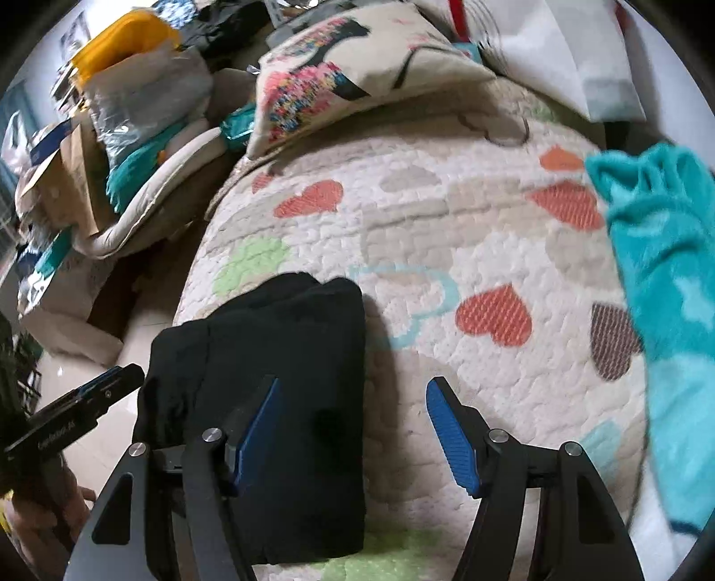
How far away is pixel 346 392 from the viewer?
0.150 m

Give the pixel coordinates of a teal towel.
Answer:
(666,277)

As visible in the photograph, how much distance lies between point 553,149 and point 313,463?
0.466 metres

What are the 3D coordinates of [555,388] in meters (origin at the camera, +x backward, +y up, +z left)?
(-0.155, -0.059, -0.148)

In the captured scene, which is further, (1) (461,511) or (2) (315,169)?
(2) (315,169)

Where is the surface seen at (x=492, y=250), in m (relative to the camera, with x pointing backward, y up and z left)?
(-0.230, 0.054, -0.130)

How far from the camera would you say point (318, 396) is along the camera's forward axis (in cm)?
14.5

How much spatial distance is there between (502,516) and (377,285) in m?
0.213

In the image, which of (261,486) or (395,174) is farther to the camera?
(395,174)

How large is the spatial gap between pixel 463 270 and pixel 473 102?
0.348 m

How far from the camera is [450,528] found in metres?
0.125

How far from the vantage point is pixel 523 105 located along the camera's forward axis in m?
0.319

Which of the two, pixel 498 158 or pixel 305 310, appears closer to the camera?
pixel 305 310

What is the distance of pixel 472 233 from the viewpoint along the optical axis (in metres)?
0.246

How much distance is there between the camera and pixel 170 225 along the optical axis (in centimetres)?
47.4

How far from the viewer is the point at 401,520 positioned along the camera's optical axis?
0.137m

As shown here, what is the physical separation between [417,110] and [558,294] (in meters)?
0.350

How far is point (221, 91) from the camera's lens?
53.6cm

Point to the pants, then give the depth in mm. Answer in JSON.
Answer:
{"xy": [320, 372], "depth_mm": 153}
